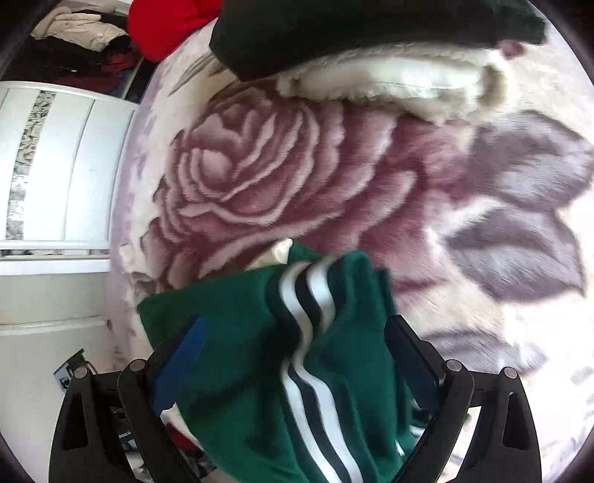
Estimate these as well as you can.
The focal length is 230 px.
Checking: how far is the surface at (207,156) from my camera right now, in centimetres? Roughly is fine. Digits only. 33
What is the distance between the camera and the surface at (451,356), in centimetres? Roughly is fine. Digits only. 17
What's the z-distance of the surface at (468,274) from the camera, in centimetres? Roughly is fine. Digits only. 16
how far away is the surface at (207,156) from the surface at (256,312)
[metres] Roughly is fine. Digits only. 0.29
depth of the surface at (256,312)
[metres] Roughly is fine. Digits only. 0.16
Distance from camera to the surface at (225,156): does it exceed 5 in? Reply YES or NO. YES.
